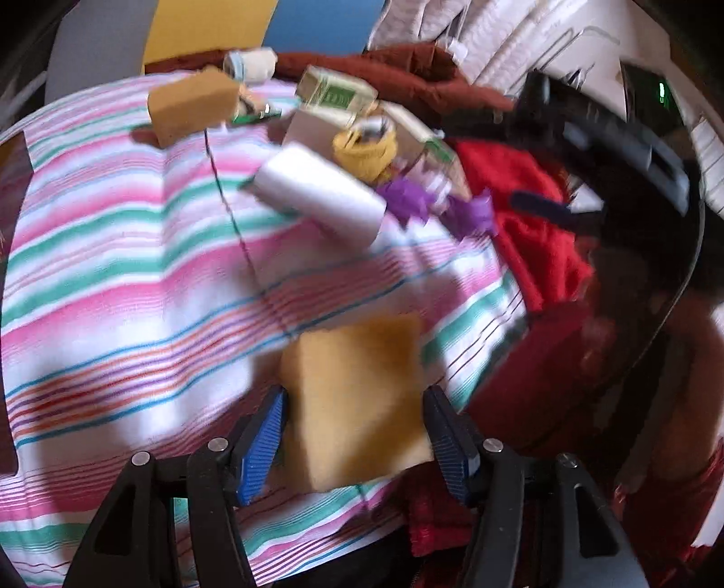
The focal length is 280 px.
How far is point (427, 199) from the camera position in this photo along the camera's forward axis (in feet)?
0.837

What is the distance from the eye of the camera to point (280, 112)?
0.238 meters

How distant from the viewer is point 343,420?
0.350 ft

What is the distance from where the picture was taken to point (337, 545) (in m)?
0.140

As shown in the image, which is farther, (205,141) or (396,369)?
(205,141)

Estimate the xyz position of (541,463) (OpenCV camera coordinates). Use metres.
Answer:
(0.059, 0.047, 0.064)

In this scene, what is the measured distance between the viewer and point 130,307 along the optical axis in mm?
116

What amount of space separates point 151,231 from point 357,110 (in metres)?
0.220

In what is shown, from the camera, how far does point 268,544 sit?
107 mm

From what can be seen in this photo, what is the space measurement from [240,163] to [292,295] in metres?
0.128

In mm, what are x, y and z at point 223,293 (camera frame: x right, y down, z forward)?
(-75, -12, 145)

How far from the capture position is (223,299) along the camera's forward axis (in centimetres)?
14.4

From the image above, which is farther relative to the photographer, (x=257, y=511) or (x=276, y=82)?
(x=276, y=82)

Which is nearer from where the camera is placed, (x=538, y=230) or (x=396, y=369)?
(x=396, y=369)

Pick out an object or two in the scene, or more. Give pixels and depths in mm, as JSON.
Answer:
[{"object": "striped cloth", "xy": [135, 271], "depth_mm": 125}, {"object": "yellow sponge", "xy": [357, 397], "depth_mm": 111}]

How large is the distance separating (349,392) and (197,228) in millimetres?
139

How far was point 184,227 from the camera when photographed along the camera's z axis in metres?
0.150

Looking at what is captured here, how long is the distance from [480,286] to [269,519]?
263 mm
